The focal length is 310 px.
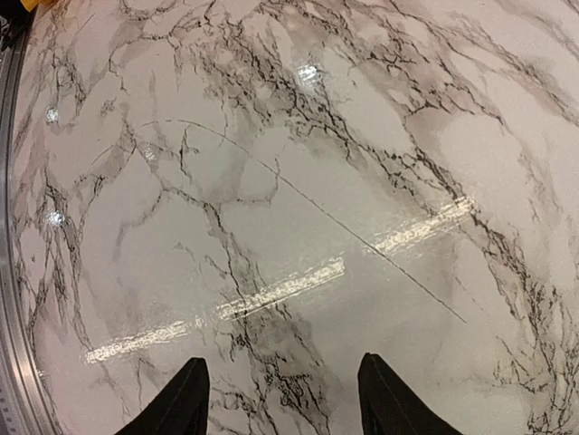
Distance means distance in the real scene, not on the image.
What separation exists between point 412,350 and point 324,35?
0.568 feet

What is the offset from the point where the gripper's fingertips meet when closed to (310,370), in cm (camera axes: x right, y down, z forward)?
(1.2, 2.0, 3.9)

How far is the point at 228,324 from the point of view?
0.478 feet

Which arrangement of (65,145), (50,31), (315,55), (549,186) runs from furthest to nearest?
(50,31) → (65,145) → (315,55) → (549,186)

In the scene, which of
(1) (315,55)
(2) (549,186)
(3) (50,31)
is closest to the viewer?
(2) (549,186)

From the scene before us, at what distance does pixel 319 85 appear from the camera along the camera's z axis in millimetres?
156

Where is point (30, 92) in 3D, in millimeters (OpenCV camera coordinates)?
(-274, -133, 244)

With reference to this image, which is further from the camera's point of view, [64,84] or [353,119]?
[64,84]

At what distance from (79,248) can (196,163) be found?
104mm

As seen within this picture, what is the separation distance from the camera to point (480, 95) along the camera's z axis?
0.134 m

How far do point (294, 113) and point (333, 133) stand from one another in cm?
2.4

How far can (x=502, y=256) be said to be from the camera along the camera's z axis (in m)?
0.119

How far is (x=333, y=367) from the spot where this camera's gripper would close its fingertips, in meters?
0.046

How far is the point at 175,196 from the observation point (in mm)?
166

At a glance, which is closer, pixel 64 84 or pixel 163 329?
pixel 163 329

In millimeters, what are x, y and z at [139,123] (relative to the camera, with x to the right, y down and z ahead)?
(-93, -60, 184)

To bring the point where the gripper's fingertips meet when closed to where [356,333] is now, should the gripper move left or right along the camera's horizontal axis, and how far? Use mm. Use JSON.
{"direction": "right", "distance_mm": 32}

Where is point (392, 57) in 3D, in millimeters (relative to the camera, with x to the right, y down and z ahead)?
(60, -86, 149)

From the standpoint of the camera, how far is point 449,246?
12.7 cm

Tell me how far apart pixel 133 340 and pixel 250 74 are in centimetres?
16.8

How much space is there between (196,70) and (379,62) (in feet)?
0.367

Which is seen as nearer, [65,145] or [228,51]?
[228,51]

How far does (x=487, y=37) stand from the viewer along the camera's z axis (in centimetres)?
13.7

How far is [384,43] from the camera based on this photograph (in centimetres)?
15.2

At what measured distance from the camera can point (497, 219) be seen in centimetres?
12.3

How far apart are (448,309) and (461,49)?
140mm

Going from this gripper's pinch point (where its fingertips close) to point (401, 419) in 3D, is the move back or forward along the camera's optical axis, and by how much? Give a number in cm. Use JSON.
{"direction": "back", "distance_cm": 3.5}
